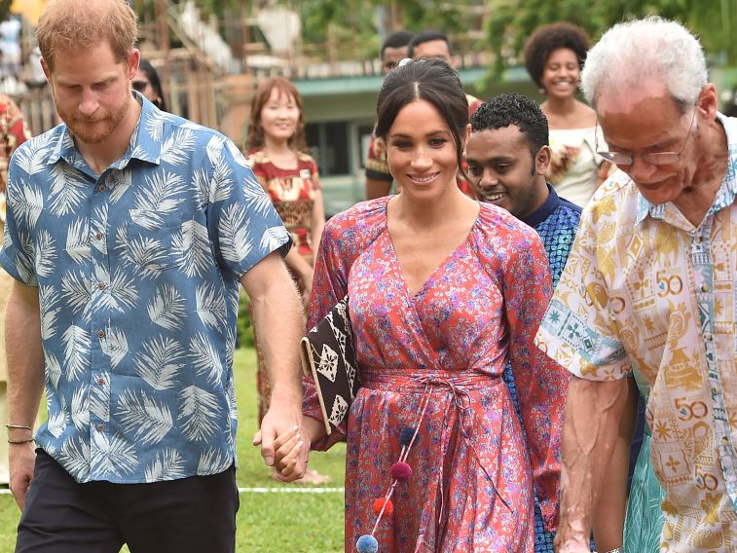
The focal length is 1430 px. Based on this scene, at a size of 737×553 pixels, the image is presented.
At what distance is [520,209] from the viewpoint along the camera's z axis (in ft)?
17.3

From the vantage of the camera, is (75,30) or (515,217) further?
(515,217)

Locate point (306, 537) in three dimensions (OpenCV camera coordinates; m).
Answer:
(-0.32, 1.35, 7.39)

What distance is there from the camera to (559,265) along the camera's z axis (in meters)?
5.11

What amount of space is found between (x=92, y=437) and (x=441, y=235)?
4.02 feet

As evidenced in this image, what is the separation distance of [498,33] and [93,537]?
2144 centimetres

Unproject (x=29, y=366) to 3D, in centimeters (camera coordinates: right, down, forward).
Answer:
(-104, 28, 440)

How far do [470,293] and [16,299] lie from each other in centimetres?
139

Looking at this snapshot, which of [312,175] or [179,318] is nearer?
[179,318]

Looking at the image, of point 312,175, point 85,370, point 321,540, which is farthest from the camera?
point 312,175

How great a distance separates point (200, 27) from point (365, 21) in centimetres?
1424

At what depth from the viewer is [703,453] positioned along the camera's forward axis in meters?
3.50

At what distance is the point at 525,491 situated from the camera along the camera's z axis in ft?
14.2

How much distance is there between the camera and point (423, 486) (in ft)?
14.2

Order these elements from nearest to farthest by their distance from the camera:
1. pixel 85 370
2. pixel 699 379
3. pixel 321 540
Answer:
1. pixel 699 379
2. pixel 85 370
3. pixel 321 540

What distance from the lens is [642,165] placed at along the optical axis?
330cm

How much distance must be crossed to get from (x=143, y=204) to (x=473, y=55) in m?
25.2

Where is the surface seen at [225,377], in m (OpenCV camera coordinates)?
(-0.42, 0.30, 4.20)

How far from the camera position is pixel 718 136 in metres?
3.41

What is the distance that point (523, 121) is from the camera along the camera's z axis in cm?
545

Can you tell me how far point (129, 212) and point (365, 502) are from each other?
1146 mm

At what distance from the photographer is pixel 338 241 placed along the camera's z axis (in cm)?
450
